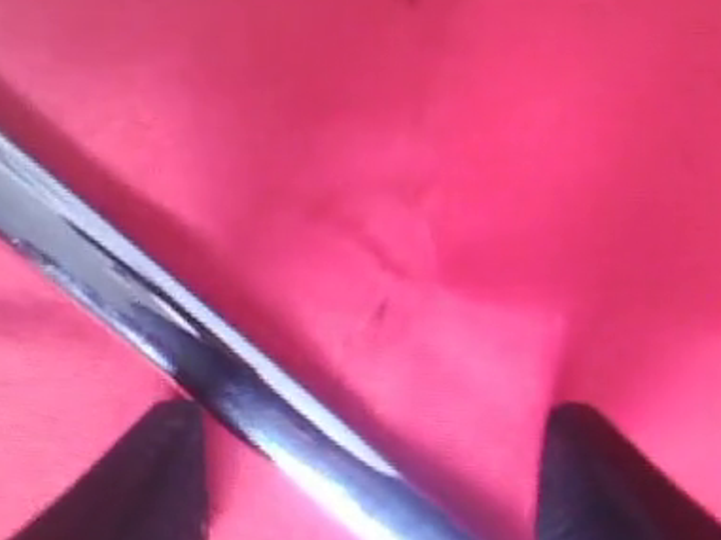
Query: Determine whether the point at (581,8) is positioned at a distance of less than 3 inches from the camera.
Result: no
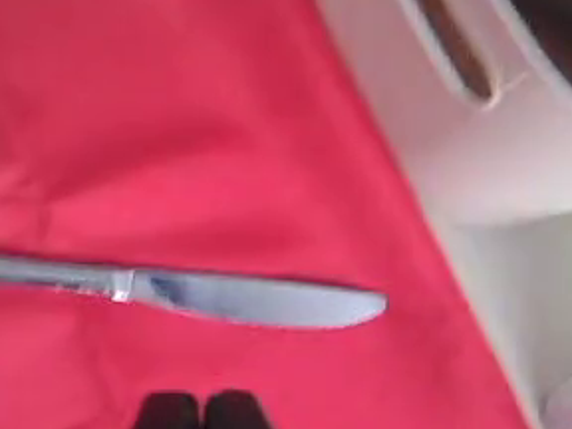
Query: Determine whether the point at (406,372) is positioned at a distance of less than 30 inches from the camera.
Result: yes
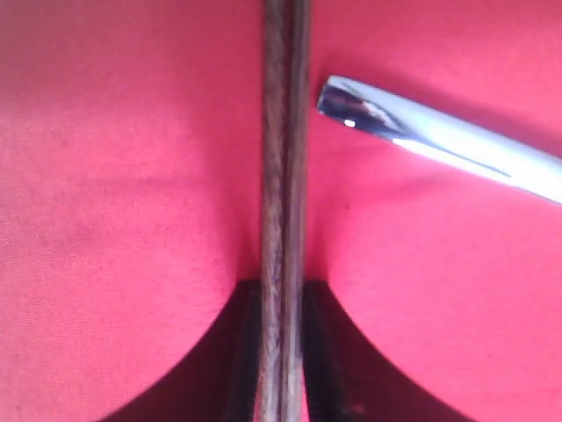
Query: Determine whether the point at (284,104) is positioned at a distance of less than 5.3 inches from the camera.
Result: yes
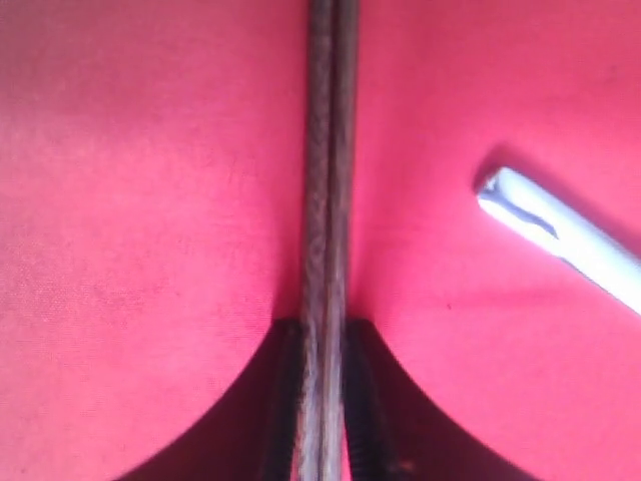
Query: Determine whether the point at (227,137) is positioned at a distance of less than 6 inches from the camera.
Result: yes
